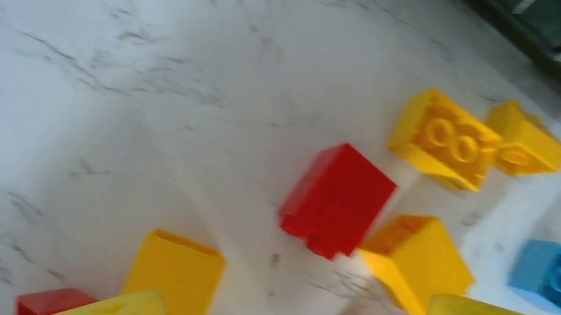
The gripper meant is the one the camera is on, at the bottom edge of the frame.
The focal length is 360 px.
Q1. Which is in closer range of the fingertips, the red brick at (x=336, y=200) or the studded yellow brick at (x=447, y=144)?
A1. The red brick.

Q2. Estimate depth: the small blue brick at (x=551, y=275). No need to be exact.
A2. The camera is 20 centimetres from the small blue brick at (x=551, y=275).

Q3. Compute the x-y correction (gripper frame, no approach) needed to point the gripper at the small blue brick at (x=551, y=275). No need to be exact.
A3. The sideways and vertical offset from the gripper's axis to the small blue brick at (x=551, y=275) is 14 centimetres to the right and 6 centimetres down.

